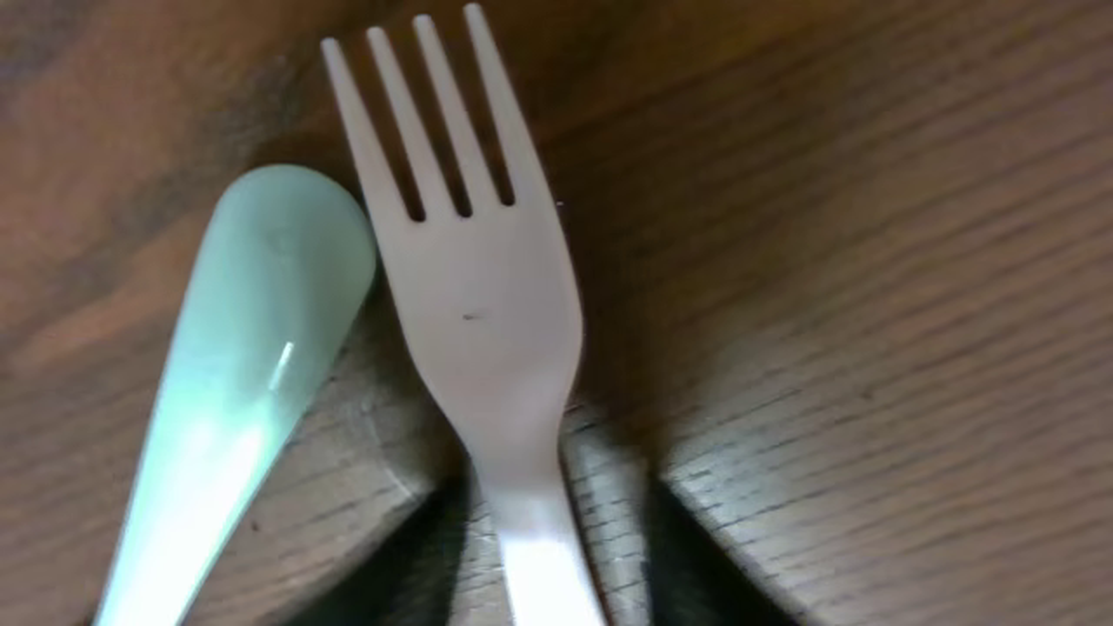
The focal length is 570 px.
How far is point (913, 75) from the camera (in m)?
0.071
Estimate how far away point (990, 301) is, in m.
0.081
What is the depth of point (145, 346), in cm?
8.9
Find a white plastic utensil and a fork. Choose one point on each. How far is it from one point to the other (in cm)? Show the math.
White plastic utensil: at (284, 268), depth ≈ 7.2 cm
Fork: at (477, 268), depth ≈ 7.4 cm
Difference in the image plane ≈ 2.4 cm
Depth difference = 7.4 − 7.2 = 0.2 cm
Distance = √(difference in the image plane² + depth difference²) = √(2.4² + 0.2²) = 2.4 cm
